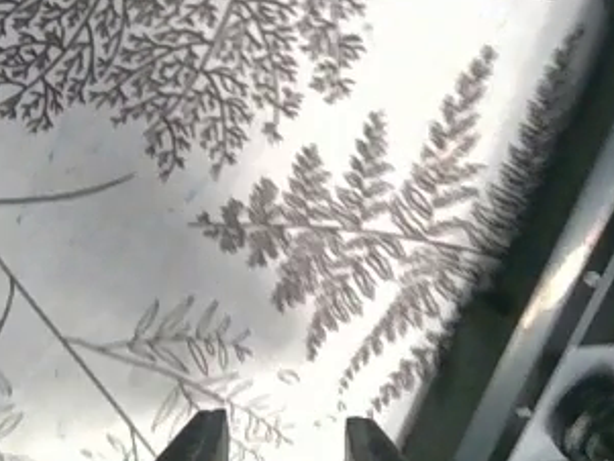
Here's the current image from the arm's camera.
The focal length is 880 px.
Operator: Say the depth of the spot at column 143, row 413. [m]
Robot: 0.149
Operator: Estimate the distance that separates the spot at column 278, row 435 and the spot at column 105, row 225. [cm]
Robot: 6.1
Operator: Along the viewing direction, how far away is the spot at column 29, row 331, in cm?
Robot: 13.0
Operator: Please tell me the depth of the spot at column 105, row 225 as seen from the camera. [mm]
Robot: 128
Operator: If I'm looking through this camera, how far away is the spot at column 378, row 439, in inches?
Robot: 4.9
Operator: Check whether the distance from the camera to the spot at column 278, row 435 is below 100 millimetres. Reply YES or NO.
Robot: NO
